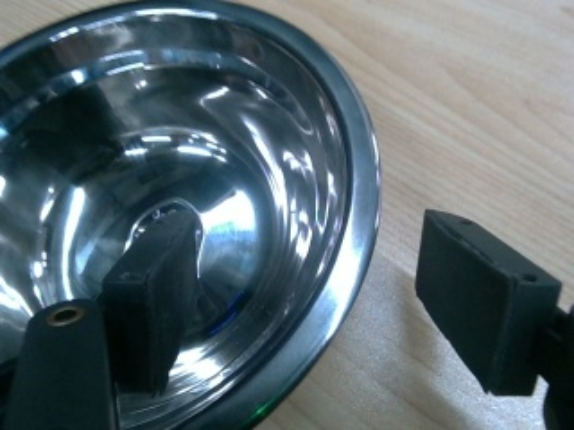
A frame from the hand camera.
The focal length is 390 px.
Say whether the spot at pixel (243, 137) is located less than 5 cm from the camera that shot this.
no

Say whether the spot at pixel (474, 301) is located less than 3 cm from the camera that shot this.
no

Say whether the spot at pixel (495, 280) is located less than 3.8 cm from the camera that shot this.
no

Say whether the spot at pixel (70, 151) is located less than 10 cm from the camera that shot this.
no

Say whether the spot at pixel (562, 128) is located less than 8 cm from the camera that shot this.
no

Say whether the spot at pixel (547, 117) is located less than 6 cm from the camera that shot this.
no

